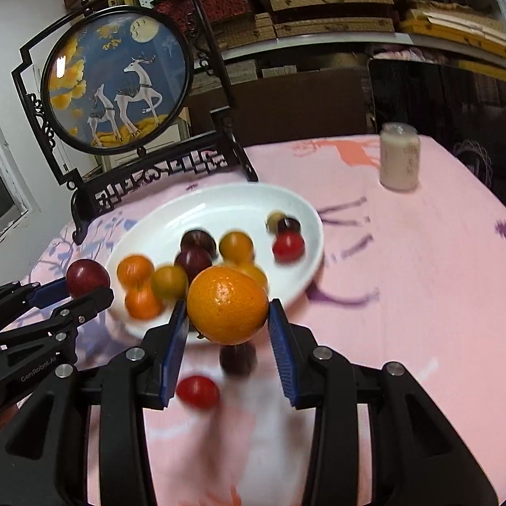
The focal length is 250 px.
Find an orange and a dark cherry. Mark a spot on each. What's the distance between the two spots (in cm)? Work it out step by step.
Orange: pixel (228, 305), depth: about 10.6 cm
Dark cherry: pixel (196, 237), depth: about 26.4 cm
Offset across the image: about 4.8 cm
Depth offset = 26.4 - 10.6 = 15.8 cm
Total distance = sqrt(offset across the image^2 + depth offset^2) = sqrt(4.8^2 + 15.8^2) = 16.5 cm
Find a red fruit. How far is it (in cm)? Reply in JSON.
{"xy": [198, 391], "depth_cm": 15.0}
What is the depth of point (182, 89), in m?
0.391
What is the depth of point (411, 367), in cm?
13.2
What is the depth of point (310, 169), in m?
0.414
